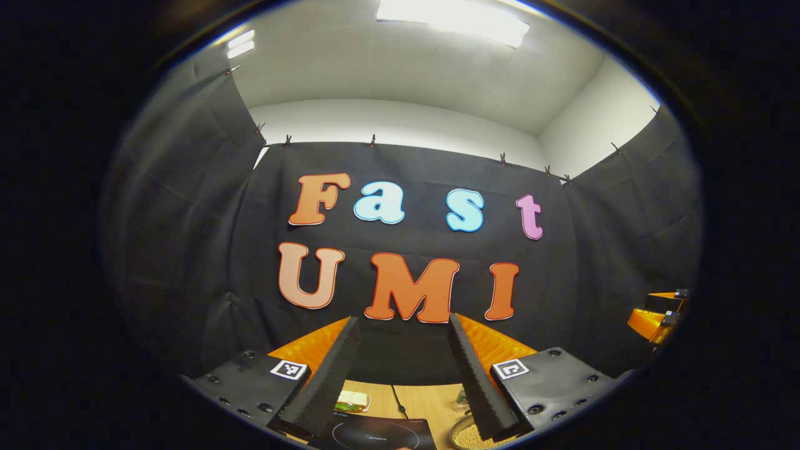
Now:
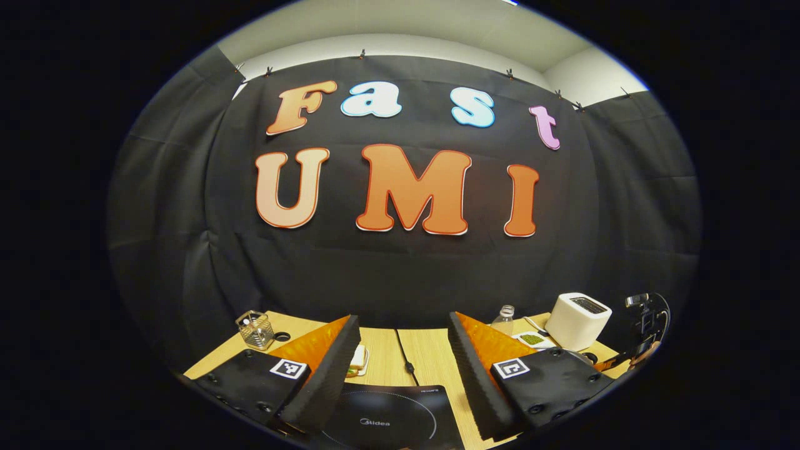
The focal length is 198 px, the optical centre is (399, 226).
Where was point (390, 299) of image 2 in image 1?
[388, 369]
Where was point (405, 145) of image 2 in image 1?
[406, 254]
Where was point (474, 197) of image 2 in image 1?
[459, 294]
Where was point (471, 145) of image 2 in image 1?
[461, 251]
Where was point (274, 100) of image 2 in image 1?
[293, 182]
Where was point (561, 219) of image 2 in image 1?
[538, 301]
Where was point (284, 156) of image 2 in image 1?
[305, 249]
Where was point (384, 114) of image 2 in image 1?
[390, 221]
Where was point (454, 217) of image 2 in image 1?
[442, 311]
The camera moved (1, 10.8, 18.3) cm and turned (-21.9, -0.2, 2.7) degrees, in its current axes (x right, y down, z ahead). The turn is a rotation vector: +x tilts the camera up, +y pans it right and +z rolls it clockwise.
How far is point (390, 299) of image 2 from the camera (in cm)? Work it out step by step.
Match in image 1: (388, 369)
Lens distortion: too large to triangulate
Depth ≈ 58.3 cm
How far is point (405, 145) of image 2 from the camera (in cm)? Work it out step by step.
Match in image 1: (406, 254)
Lens distortion: too large to triangulate
Depth ≈ 57.8 cm
